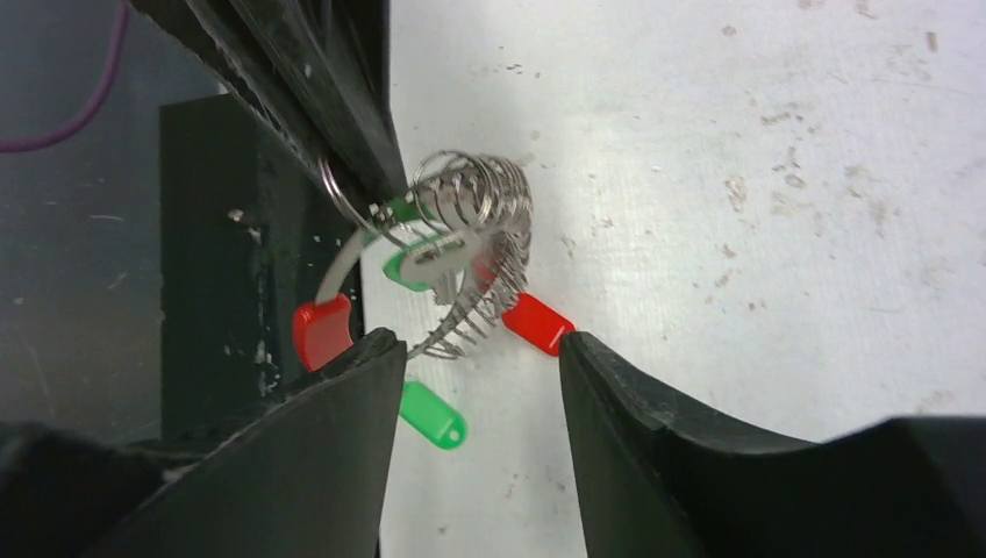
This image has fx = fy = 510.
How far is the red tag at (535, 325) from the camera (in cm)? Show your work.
Physical size ≈ 2.2 cm
Edge pixels: (526, 340), (548, 307)
Size in the image = √((548 - 526)² + (340 - 307)²) = 40 px
Depth = focal length × physical size / size in the image = 510 × 2.2 / 40 = 28.1 cm
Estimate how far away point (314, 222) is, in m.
0.320
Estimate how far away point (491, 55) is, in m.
0.320
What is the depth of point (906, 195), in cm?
27.4
